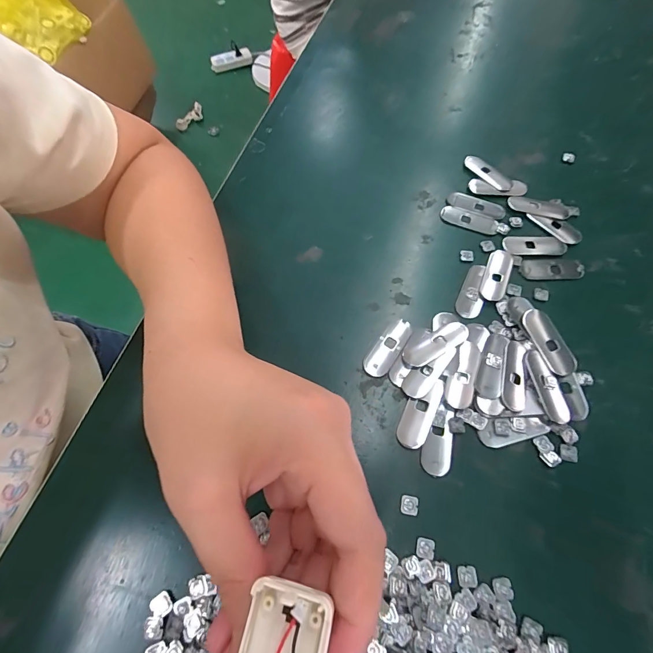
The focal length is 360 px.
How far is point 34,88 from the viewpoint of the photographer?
198 millimetres

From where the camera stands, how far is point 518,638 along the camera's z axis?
193 mm

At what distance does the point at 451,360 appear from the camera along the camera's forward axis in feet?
0.84

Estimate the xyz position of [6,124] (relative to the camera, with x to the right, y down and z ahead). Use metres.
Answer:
(-0.165, -0.104, 0.188)

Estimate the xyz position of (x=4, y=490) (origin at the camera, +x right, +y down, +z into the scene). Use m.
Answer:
(-0.197, 0.100, 0.222)

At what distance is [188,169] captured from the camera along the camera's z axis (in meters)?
0.28

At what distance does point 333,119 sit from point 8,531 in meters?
0.42

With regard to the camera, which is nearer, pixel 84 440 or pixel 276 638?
pixel 276 638

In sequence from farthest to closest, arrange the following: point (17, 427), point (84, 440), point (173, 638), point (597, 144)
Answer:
point (597, 144) > point (84, 440) > point (17, 427) > point (173, 638)

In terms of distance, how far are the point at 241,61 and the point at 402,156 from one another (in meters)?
1.45

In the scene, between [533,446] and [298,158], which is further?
[298,158]

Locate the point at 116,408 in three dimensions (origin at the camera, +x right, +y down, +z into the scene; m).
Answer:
(-0.186, 0.073, 0.321)

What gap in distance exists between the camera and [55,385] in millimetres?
245

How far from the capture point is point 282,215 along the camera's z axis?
1.067 feet

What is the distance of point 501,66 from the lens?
0.41 meters

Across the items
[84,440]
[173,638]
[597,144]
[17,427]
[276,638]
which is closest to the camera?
[276,638]

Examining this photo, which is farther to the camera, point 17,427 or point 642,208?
point 642,208

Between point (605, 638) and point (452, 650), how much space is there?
8.6 cm

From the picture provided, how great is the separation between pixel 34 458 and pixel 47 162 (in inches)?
7.35

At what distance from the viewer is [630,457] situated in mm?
234

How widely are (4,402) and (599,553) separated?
360 millimetres

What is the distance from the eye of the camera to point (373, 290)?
0.944 feet

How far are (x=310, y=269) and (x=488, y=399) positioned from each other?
16.4 cm
